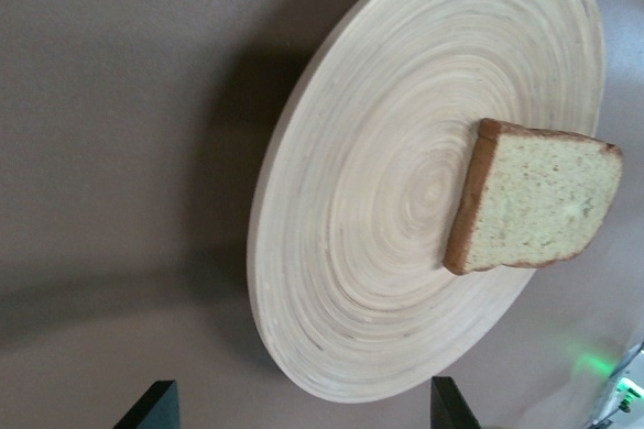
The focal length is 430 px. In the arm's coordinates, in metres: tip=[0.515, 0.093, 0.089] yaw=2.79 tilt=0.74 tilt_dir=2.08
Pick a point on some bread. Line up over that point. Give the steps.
Bread: at (539, 190)
Where the gripper would land: (247, 310)
Gap right in the picture ~ 0.237 m
Gap up in the picture ~ -0.006 m, ignoring height (the point only appears above the landing spot because of the viewpoint)
Picture right, in the arm's axes = (cos(yaw), sin(yaw)) = (cos(2.79), sin(2.79)) = (-0.939, 0.344)
Picture up, in the arm's axes = (-sin(yaw), cos(yaw)) = (-0.344, -0.939)
Move = gap right * picture right + gap up * picture up = 0.237 * (-0.939, 0.344) + (-0.006) * (-0.344, -0.939) = (-0.220, 0.087) m
Target = tip + move = (0.515, 0.093) + (-0.220, 0.087) = (0.295, 0.180) m
Length of the move = sqrt((-0.220)**2 + 0.087**2) = 0.237 m
Already lined up (within 0.02 m)? 0.237 >= 0.02, so no
